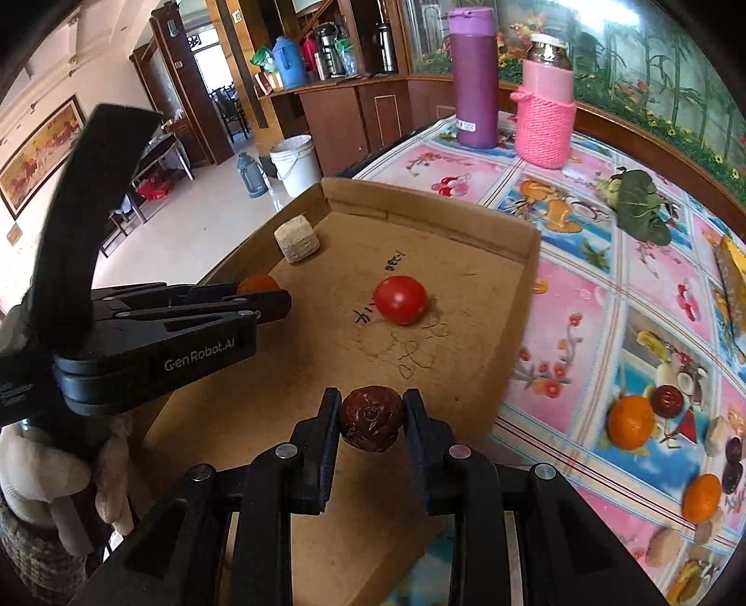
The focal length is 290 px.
Input: Do you know how wide the red tomato near <400, 297> is (cm)?
Output: 3.2
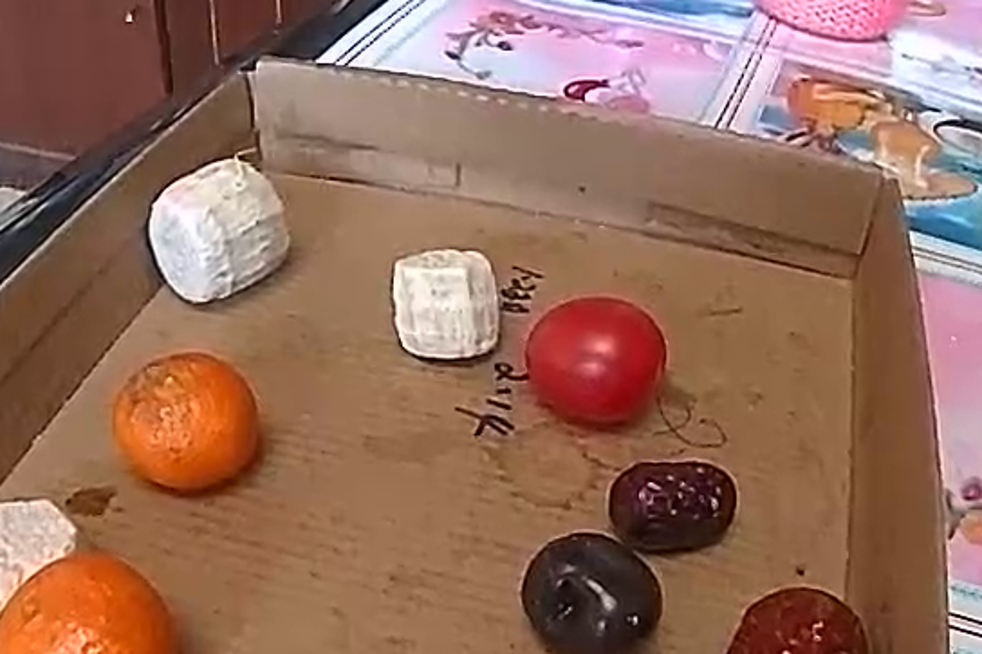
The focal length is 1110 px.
Input: Do you know how wide the tomato near <598, 349> is (cm)?
Output: 3.3
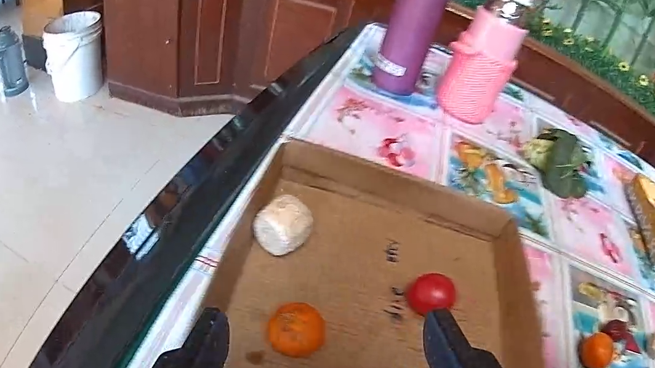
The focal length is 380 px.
Input: Do you know how wide the orange near <296, 328> is (cm)?
Output: 3.2
